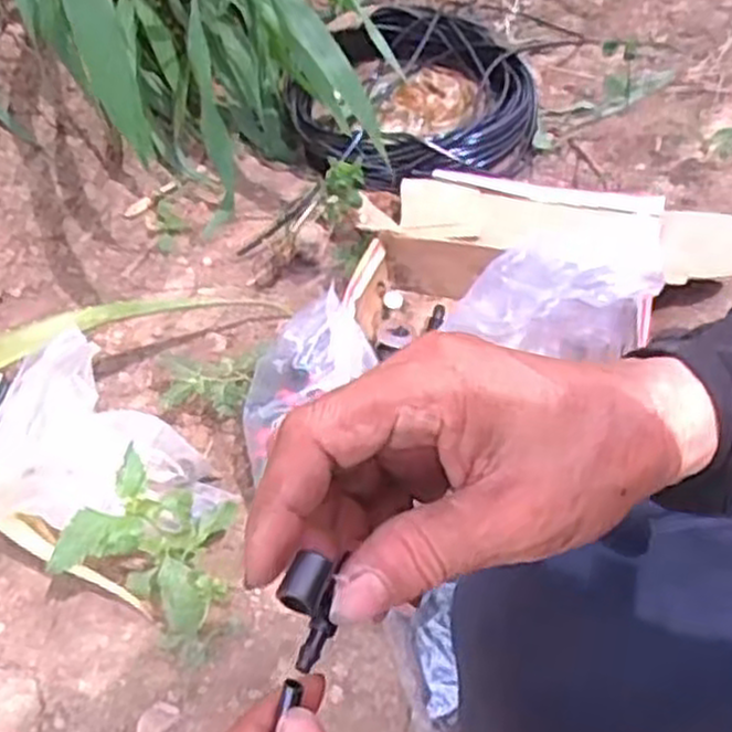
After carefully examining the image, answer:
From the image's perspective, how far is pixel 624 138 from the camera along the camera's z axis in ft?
3.726

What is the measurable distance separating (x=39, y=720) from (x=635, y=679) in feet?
1.852

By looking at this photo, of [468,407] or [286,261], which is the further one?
[286,261]

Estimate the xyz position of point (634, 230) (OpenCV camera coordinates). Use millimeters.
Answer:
(312, -158, 969)

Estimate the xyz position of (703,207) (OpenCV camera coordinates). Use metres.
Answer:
(0.421, -0.198, 1.029)

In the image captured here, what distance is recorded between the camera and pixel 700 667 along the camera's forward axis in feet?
1.071

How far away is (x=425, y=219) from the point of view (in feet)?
3.405

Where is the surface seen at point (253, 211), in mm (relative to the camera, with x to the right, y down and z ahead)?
(-146, -202, 1121)

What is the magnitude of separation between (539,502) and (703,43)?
4.072 feet

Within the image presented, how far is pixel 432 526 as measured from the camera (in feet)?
0.816

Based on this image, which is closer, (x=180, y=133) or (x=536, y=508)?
(x=536, y=508)

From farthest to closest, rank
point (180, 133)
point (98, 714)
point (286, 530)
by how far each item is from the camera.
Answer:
point (180, 133) → point (98, 714) → point (286, 530)

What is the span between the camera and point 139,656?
74.1cm

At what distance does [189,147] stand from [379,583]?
3.351 feet

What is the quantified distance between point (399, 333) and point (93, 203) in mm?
454

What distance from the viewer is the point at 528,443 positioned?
241 millimetres

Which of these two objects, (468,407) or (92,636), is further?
(92,636)

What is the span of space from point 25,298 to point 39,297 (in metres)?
0.014

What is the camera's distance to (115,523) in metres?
0.663

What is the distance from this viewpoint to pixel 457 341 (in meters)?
0.248

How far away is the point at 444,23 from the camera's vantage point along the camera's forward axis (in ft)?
3.954

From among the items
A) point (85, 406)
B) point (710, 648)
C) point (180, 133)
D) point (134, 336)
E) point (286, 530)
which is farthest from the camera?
point (180, 133)

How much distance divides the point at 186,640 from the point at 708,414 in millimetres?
583
